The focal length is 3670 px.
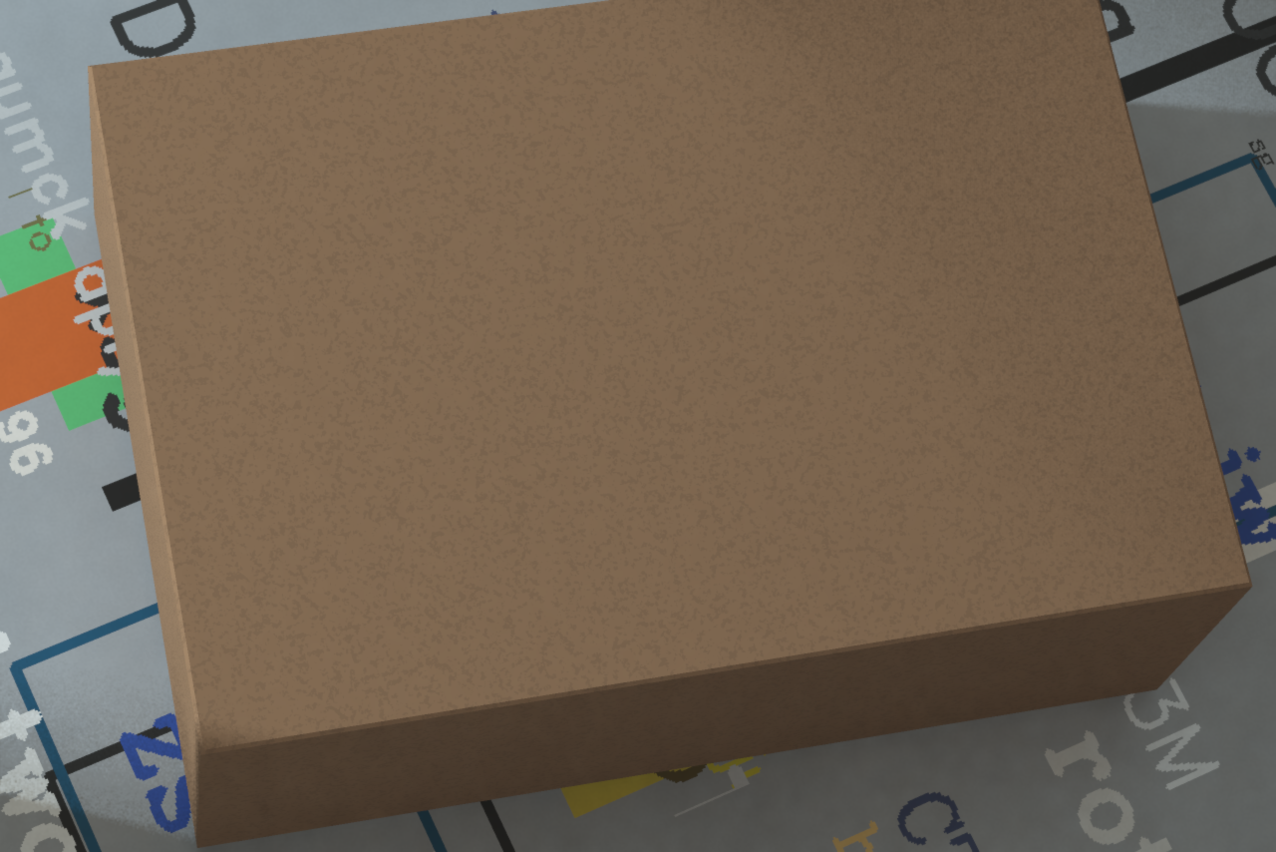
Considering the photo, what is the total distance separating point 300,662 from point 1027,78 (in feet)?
0.715

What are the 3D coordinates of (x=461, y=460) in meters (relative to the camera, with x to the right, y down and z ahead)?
(-0.038, 0.007, 0.796)

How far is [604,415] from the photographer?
804 millimetres

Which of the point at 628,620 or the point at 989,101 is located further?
the point at 989,101

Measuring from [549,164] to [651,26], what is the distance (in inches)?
1.67

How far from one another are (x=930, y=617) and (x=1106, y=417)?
0.063m

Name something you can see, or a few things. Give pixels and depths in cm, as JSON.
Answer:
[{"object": "box", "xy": [644, 392], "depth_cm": 80.7}]

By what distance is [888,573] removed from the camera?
2.622 feet

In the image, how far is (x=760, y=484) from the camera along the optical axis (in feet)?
2.634

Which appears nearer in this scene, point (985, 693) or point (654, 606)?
point (654, 606)

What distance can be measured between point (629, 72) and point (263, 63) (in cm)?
8.3

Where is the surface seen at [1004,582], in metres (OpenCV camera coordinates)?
(0.080, 0.034, 0.802)

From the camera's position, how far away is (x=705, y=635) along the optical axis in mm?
789

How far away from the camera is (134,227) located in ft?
2.642

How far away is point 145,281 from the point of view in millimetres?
801

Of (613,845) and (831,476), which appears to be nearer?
(831,476)

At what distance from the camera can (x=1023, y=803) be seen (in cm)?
87.4

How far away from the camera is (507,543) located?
0.791 metres
